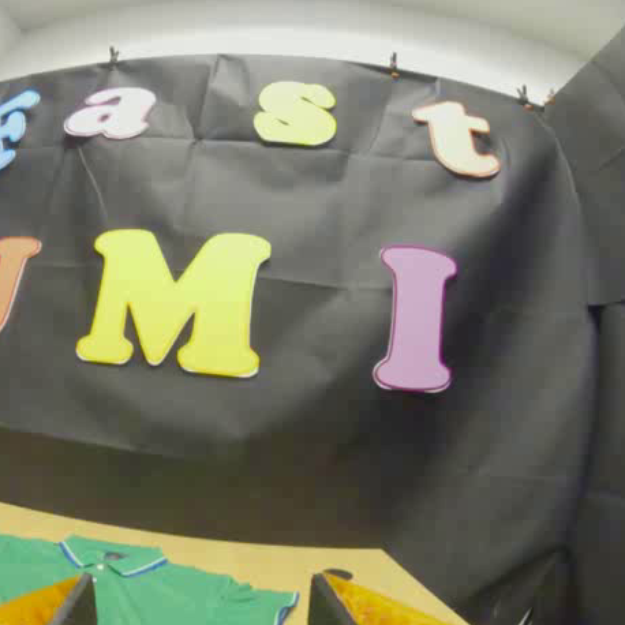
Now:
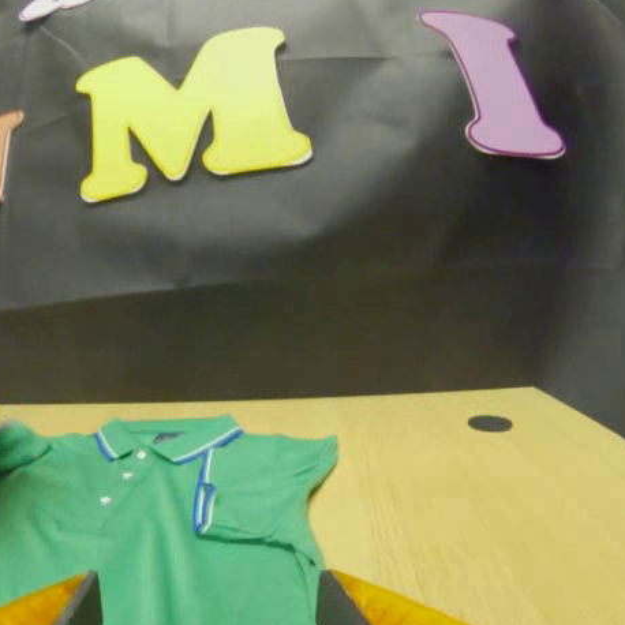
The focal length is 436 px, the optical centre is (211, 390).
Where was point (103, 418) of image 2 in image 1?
[63, 530]
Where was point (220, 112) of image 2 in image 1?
[201, 316]
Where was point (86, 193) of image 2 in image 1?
[80, 350]
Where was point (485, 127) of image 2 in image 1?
[390, 366]
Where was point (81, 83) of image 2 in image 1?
[98, 241]
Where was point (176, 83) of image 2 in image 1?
[175, 275]
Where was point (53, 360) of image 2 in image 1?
[24, 475]
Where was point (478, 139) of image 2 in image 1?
[380, 377]
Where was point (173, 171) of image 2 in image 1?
[153, 356]
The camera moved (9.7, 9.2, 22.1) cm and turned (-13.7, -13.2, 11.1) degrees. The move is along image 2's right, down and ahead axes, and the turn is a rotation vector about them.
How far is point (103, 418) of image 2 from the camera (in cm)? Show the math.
Same point in image 1: (63, 530)
Lens distortion: too large to triangulate
Depth by eye: about 59.3 cm
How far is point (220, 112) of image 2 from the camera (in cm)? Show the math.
Same point in image 1: (201, 316)
Lens distortion: too large to triangulate
Depth by eye: about 48.9 cm
